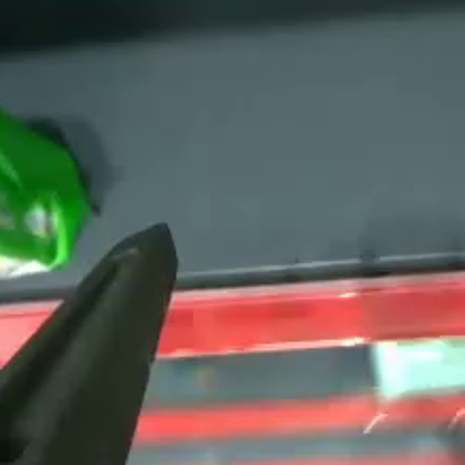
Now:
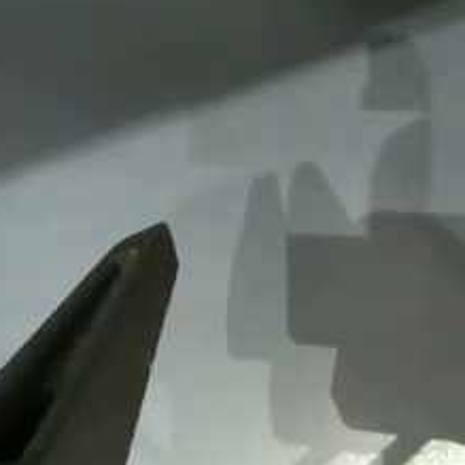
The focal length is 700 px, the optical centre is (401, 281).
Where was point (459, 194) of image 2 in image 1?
out of view
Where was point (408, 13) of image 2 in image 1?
out of view
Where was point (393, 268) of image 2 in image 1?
out of view
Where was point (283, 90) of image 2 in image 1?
out of view
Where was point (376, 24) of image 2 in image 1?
out of view
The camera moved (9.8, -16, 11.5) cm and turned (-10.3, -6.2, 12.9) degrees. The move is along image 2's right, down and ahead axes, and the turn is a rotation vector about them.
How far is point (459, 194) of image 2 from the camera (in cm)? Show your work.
Match in image 1: out of view, so can't triangulate
Depth ~ 18.1 cm
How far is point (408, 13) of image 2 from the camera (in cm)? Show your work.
Match in image 1: out of view, so can't triangulate
Depth ~ 18.7 cm
